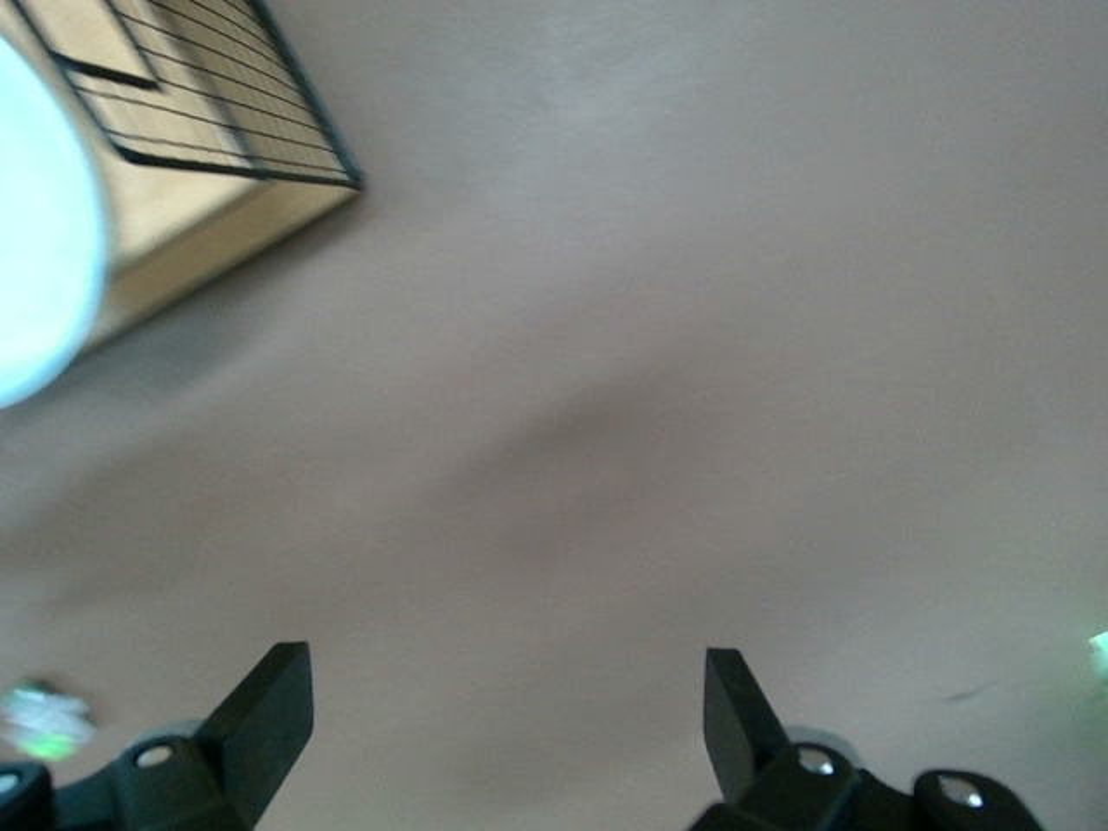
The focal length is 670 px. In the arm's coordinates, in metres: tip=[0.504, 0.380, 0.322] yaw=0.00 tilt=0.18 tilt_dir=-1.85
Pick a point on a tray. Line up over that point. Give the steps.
Tray: at (193, 224)
Going straight down, the gripper lands at: (560, 371)
Offset right in the image ≈ -0.160 m
Offset up in the image ≈ 0.104 m
Image right, in the arm's axes = (cos(yaw), sin(yaw)) = (cos(0.00), sin(0.00)) = (1.000, 0.000)
Image up, in the arm's axes = (-sin(yaw), cos(yaw)) = (0.000, 1.000)
Move = offset right * image right + offset up * image up = -0.160 * (1.000, 0.000) + 0.104 * (0.000, 1.000) = (-0.160, 0.104) m
Target = tip + move = (0.504, 0.380) + (-0.160, 0.104) = (0.344, 0.484) m
Length of the move = sqrt((-0.160)^2 + 0.104^2) = 0.191 m
Already lined up (within 0.02 m)? 0.191 >= 0.02, so no
